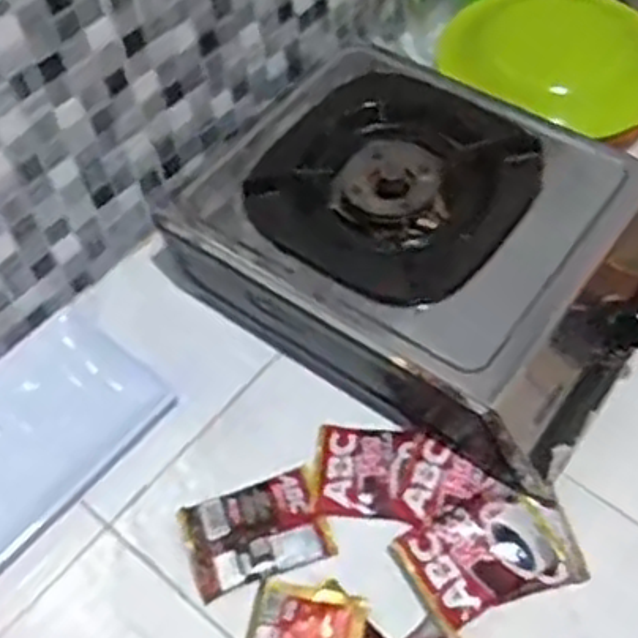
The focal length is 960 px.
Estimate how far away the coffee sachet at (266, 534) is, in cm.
71.8
